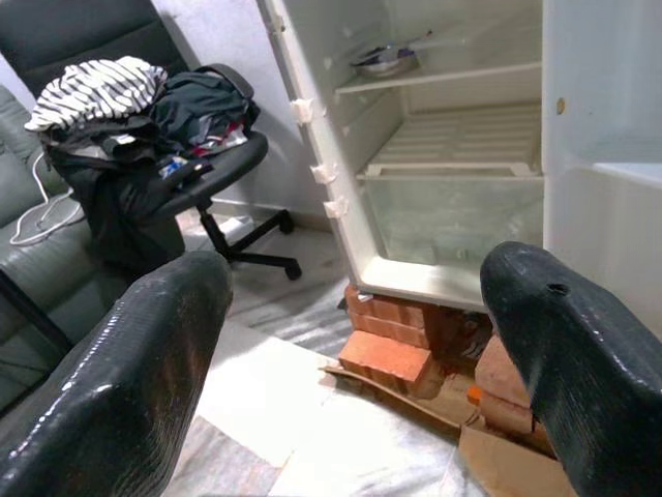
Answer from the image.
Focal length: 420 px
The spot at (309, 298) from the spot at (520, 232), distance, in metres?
0.716

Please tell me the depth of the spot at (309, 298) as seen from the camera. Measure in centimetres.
131.3

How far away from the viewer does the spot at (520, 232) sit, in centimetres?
75.9

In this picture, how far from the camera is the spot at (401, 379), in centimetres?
91.5

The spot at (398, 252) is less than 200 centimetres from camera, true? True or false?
True

